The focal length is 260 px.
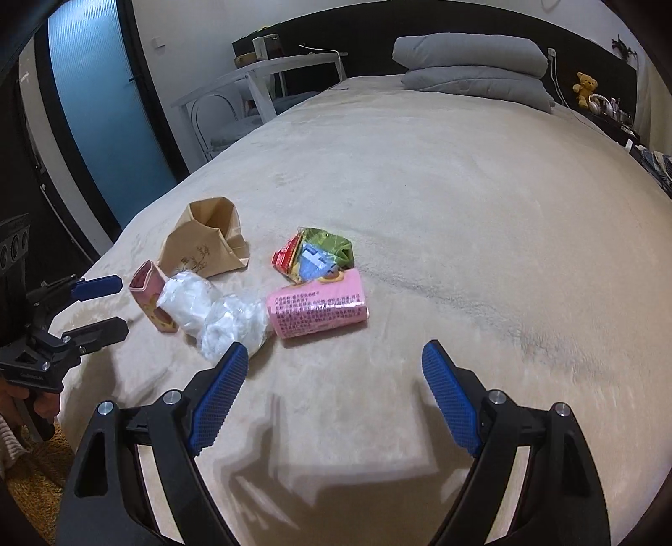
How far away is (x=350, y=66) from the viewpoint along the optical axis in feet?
4.221

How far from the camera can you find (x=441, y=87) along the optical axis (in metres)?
0.744

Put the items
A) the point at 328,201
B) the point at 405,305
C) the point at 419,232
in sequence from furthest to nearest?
the point at 328,201 → the point at 419,232 → the point at 405,305

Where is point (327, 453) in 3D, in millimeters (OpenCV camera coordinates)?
(-3, 101, 124)

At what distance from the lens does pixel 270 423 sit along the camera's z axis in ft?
0.465

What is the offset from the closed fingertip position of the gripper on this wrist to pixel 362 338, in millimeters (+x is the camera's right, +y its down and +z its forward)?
(19, 3, 39)

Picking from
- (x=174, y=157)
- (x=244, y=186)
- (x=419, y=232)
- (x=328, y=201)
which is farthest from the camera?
(x=174, y=157)

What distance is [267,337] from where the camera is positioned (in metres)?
0.182

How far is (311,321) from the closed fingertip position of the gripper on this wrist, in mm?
36

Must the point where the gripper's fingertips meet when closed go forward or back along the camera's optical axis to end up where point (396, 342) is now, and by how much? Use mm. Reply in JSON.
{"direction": "forward", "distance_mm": 31}

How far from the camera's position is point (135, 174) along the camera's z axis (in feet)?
3.637

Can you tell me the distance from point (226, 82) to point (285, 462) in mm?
1173

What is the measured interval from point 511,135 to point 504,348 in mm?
473

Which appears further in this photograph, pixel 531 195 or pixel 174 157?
pixel 174 157

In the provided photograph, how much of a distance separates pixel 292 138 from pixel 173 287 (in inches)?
17.30

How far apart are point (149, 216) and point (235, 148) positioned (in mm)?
291

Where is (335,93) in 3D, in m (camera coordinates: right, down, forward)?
(0.011, -0.817, 0.926)

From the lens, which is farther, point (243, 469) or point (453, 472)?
point (243, 469)

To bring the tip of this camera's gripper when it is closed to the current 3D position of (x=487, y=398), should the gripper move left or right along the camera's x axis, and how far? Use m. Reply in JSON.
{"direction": "right", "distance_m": 0.051}

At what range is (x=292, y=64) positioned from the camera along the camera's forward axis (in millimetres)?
863

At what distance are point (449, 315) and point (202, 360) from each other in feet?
0.620

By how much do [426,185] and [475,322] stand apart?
179mm

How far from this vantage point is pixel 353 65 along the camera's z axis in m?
1.273

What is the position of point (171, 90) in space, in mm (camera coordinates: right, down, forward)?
(-1042, -1216, 1085)

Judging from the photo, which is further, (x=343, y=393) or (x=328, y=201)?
(x=328, y=201)

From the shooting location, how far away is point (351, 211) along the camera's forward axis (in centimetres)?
25.7

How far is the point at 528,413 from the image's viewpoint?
0.062 m
